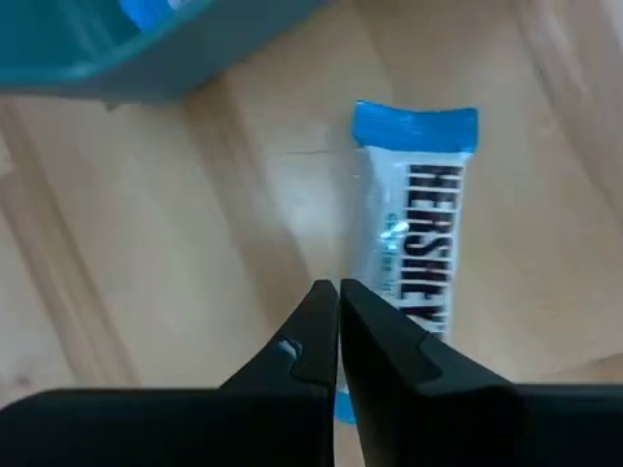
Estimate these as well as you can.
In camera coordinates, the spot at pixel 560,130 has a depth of 114 mm.
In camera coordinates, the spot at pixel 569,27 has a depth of 112 mm.
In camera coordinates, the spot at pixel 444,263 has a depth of 120 mm.
